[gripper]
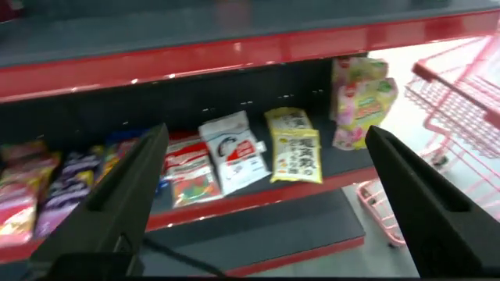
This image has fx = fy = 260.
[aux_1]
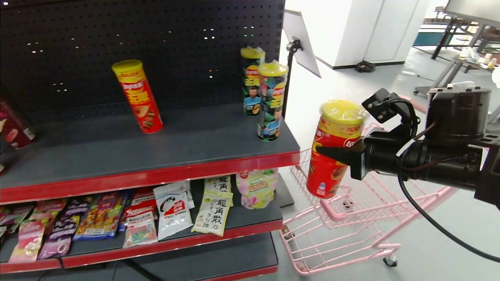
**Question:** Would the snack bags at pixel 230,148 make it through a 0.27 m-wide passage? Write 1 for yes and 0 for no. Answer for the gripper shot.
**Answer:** 1

